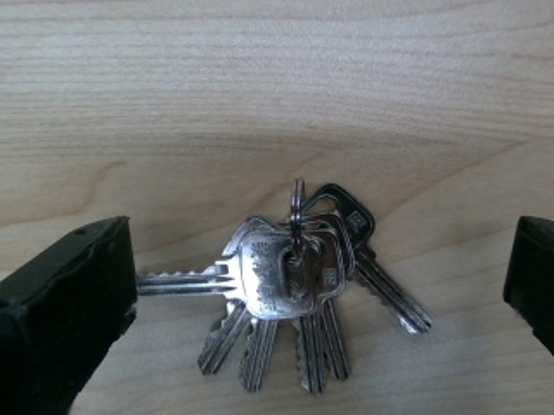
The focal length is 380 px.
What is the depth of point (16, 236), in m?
0.103
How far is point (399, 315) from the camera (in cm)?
10.8
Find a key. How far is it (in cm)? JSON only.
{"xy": [414, 320], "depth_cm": 10.9}
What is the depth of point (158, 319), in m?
0.108
